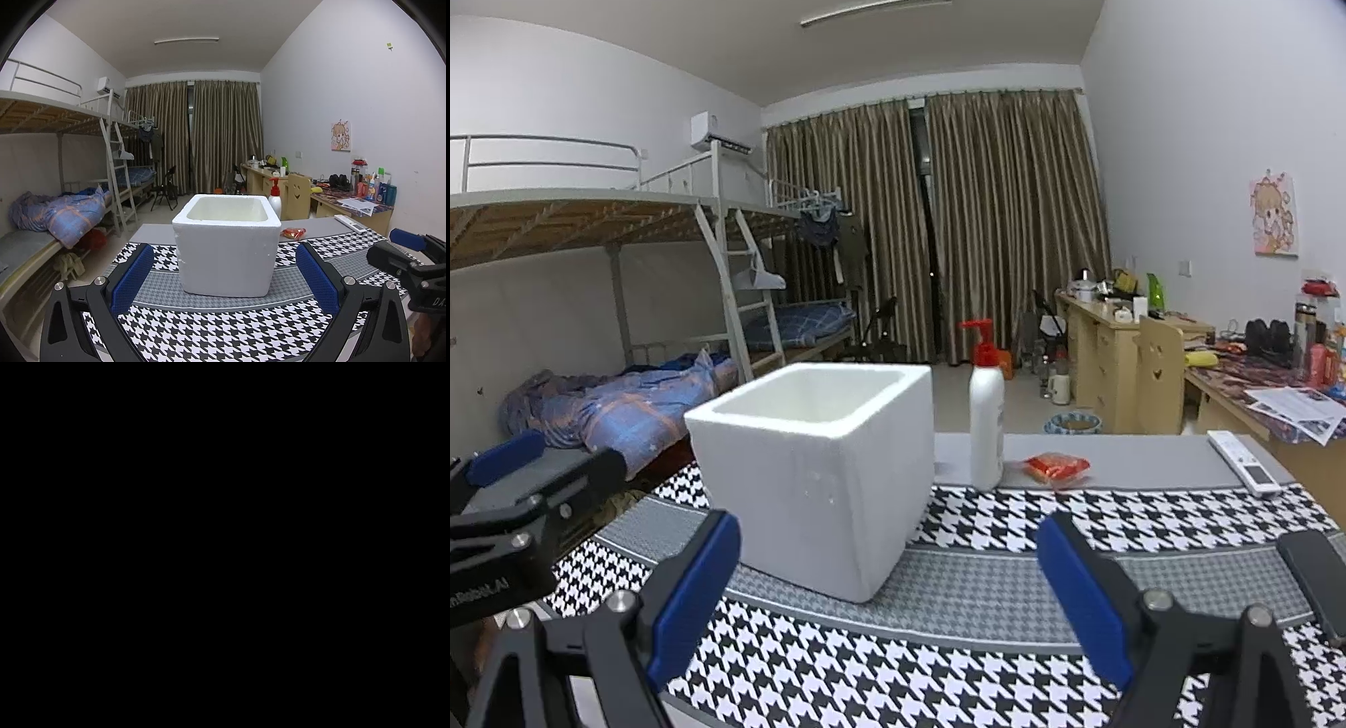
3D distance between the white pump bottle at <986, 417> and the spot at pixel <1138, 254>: 9.6ft
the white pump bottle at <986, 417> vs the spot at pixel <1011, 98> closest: The white pump bottle at <986, 417>
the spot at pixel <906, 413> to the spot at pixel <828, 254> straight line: 13.0ft
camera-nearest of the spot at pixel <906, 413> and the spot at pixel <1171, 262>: The spot at pixel <906, 413>
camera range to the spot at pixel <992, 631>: 0.9ft
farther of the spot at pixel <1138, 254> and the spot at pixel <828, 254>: The spot at pixel <828, 254>
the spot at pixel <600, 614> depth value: 0.2ft
